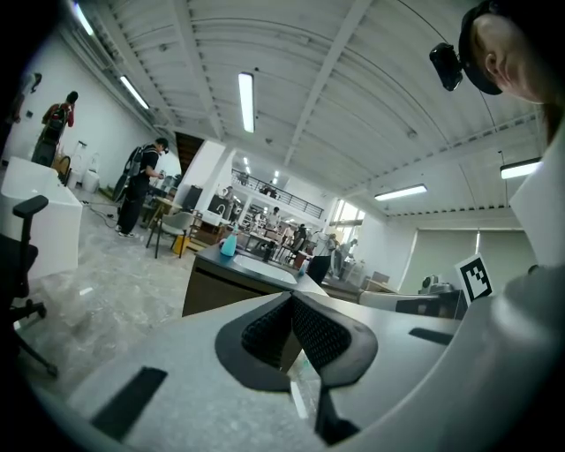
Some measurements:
Find the distance between point 395,288 and the camera. Use feet. No need to be exact. Number only. 10
Find the distance between point 321,108 and the camera. Use feet. No need to be exact. Number only. 5
Find the distance between point 260,131 and the camera. Use feet. No need to be exact. Number only. 9
Find the distance between point 335,153 and the camera. Use feet. No need to be exact. Number only. 8
Find the distance between point 368,232 and the camera. Use feet. No need to be exact. Number only. 15
Find the distance between point 402,197 and the camera. Use feet. No need to be exact. Number only. 9
